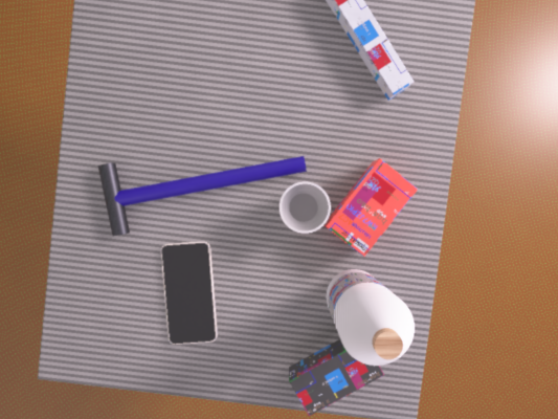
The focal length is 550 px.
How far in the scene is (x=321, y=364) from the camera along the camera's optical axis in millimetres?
796

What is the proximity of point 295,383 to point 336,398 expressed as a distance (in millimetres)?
64

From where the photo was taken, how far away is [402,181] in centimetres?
79.3

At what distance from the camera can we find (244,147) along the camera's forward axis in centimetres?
87.0

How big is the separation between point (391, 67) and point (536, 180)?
84.0 cm

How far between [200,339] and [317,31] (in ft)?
1.69

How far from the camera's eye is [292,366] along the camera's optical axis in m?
0.86

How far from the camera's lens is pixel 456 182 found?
146.7 cm

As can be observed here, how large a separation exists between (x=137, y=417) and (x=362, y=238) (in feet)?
3.31

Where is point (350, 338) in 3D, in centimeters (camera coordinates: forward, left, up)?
(61.7, -8.1, -14.8)

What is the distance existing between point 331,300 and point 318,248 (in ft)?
0.37

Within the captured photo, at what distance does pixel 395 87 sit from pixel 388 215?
0.629ft

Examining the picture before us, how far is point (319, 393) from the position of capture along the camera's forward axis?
0.80m

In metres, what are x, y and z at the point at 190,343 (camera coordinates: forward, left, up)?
(0.865, 0.141, -0.212)

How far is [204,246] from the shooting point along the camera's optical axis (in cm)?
86.3

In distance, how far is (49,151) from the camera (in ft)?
4.88

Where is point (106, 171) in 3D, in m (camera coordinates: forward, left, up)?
(0.848, 0.263, 0.058)

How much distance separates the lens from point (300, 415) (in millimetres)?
1477
